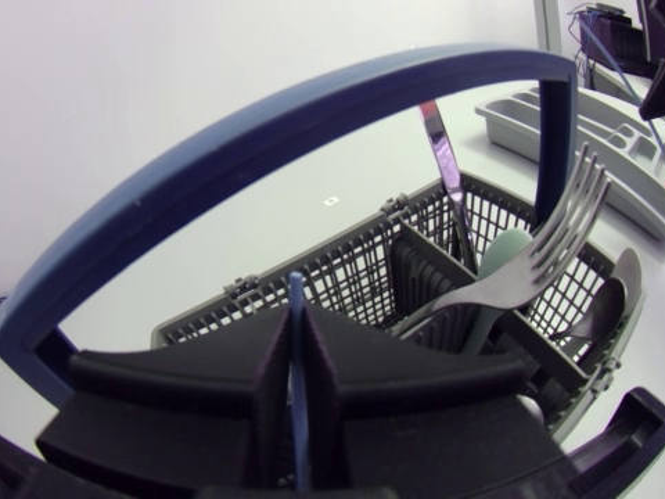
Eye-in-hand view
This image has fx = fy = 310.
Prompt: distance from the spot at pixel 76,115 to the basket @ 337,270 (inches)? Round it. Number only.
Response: 22

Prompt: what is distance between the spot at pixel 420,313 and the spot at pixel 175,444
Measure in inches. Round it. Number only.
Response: 4

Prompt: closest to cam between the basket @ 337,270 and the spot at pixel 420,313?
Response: spot at pixel 420,313

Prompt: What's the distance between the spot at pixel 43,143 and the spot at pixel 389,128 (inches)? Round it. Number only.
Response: 26

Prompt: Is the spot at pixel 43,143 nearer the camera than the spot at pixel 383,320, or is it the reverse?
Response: spot at pixel 383,320

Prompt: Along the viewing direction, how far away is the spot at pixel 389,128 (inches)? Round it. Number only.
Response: 22

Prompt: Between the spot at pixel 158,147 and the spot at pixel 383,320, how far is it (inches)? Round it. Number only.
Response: 20

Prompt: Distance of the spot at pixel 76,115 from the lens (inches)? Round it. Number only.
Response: 15

